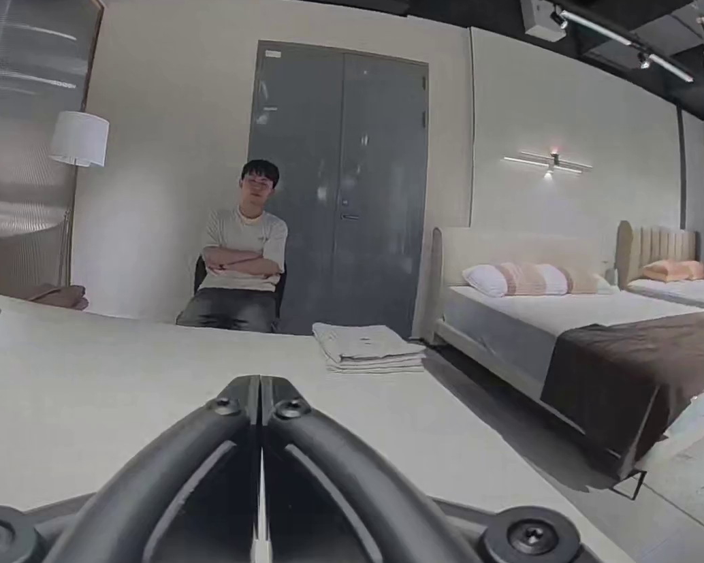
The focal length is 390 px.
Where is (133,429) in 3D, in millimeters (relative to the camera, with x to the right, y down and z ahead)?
(-387, 295, 619)

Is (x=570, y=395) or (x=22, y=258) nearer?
(x=570, y=395)

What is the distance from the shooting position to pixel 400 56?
2854mm

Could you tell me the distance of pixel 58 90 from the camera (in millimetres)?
1877

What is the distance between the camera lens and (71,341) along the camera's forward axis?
917mm

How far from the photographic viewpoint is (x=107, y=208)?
2427mm

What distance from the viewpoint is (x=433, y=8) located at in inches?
112.68

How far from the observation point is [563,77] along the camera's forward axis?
10.745 ft

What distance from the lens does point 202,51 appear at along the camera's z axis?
2446 millimetres

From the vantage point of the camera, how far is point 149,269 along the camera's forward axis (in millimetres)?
2590

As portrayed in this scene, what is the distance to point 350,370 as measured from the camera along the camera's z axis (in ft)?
3.591

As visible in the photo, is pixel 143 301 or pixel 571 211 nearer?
pixel 143 301

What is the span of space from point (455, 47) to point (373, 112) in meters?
1.062

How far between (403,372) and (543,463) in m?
0.902

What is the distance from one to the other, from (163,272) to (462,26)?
3.360 m

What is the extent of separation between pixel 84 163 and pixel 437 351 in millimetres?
2867

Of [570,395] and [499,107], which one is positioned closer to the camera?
[570,395]

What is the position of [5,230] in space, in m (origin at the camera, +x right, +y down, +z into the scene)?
(-1.945, -0.209, 1.576)

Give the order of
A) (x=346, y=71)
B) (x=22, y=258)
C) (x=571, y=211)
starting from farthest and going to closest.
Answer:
(x=571, y=211) > (x=346, y=71) > (x=22, y=258)

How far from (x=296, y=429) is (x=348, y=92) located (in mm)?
3096

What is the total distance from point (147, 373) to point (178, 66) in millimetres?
2567

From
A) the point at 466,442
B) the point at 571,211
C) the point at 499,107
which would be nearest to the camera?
the point at 466,442

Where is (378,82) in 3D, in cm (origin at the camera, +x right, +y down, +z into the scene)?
(26.3, -158.0, 284.5)
